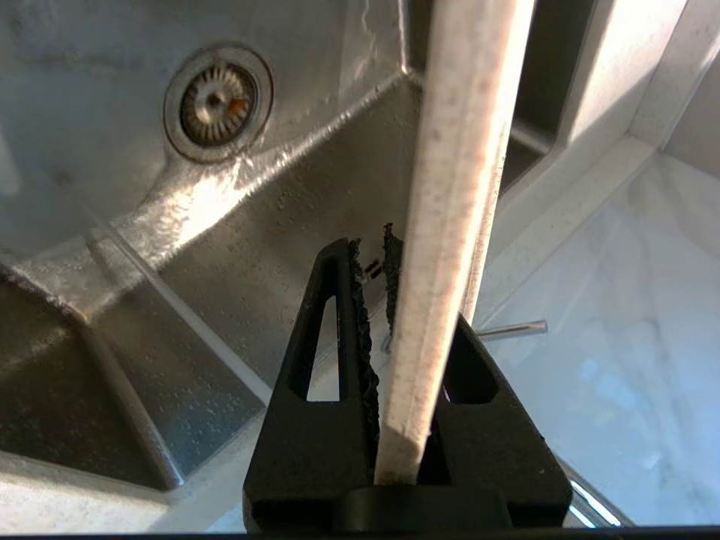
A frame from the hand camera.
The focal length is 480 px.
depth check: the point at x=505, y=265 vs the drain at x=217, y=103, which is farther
the point at x=505, y=265
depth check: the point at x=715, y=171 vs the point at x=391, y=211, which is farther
the point at x=715, y=171
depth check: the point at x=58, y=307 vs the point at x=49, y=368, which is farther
the point at x=58, y=307
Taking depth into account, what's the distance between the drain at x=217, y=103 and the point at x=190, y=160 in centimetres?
6.1 cm
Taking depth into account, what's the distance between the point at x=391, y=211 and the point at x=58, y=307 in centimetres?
34.4 cm
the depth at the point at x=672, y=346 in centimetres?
52.0 cm
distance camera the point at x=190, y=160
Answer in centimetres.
45.7 cm
